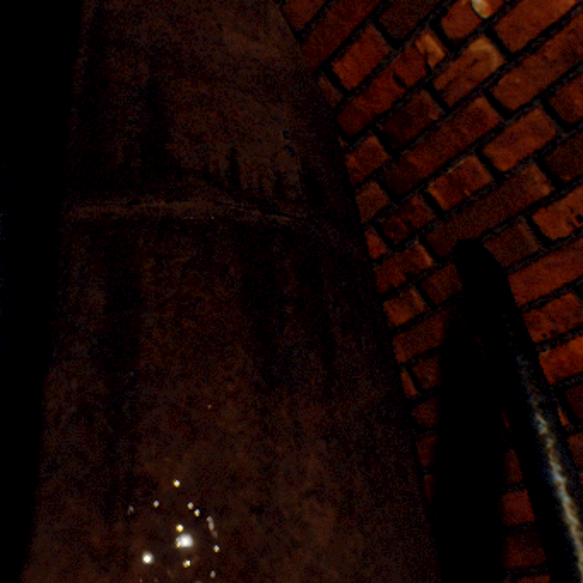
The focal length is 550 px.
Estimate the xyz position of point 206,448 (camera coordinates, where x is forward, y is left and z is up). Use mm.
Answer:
(731, 119, -213)

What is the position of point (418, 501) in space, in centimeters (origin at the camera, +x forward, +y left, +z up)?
(95, -21, -35)

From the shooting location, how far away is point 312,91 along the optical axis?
133 cm

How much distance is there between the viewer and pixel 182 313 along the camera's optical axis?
0.82 meters

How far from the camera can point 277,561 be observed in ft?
2.30

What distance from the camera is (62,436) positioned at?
2.35 feet

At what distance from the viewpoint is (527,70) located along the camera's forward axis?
1173 millimetres

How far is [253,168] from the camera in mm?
1034

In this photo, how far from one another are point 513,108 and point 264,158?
55cm

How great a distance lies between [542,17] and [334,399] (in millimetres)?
861

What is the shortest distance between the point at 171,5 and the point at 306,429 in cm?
95

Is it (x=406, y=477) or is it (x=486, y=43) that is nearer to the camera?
(x=406, y=477)

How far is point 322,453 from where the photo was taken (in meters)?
0.80

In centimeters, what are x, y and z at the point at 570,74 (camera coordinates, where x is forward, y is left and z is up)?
(114, -54, 43)

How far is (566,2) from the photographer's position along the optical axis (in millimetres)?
1097

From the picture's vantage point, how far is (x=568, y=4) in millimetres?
1097

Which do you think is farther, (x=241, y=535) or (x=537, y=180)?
(x=537, y=180)

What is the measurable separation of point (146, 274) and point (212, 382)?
21 centimetres

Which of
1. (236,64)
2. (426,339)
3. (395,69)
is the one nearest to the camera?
(236,64)

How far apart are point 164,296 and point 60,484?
0.99ft

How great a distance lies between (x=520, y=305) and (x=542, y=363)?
5.5 inches

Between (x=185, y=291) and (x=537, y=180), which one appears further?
(x=537, y=180)

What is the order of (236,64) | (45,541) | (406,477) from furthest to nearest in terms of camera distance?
(236,64) → (406,477) → (45,541)
